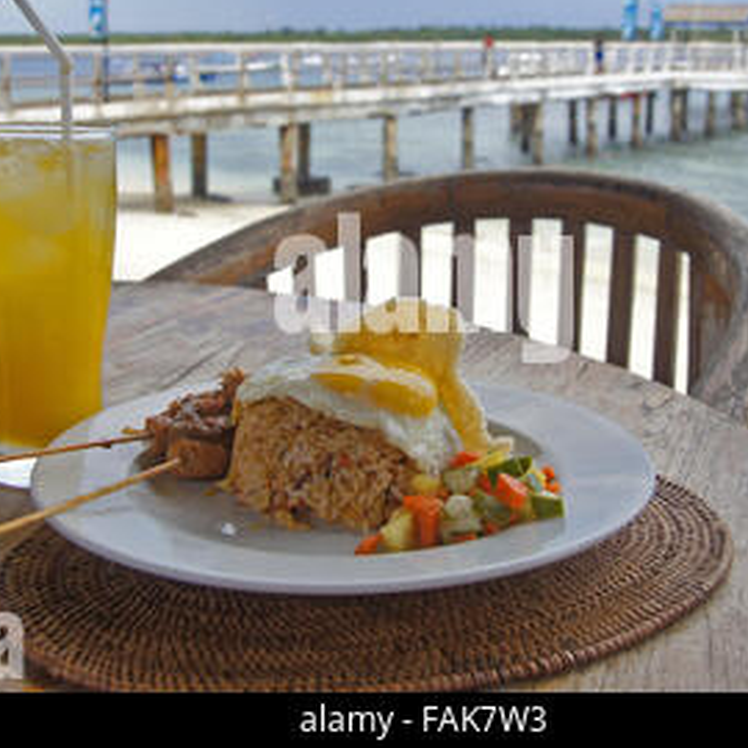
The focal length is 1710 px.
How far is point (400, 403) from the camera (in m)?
0.754
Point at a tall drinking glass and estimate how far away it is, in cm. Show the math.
Location: (40, 278)
Edge pixels: (26, 486), (45, 126)
Apparent size = sqrt((45 - 26)^2 + (486 - 126)^2) = 361 px
Real size: about 17.8 cm
Depth = focal length * real size / apparent size = 1710 * 17.8 / 361 = 84.3 cm
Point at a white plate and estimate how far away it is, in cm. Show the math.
Location: (325, 555)
Edge pixels: (54, 522), (652, 488)
Apparent size = sqrt((652 - 54)^2 + (522 - 488)^2) = 599 px
Real size: about 25.8 cm
Depth = focal length * real size / apparent size = 1710 * 25.8 / 599 = 73.7 cm
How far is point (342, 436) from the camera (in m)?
0.754
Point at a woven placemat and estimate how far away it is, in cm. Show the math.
Location: (364, 630)
Edge pixels: (26, 635), (724, 574)
Apparent size = sqrt((724 - 26)^2 + (635 - 574)^2) = 701 px
Real size: about 28.5 cm
Depth = focal length * real size / apparent size = 1710 * 28.5 / 701 = 69.5 cm
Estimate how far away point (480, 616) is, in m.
0.704
